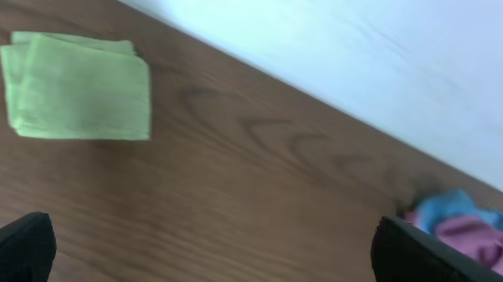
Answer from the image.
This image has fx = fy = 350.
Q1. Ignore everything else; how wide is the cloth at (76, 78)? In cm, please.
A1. 15.6 cm

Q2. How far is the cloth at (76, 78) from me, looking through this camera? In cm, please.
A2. 38.5 cm

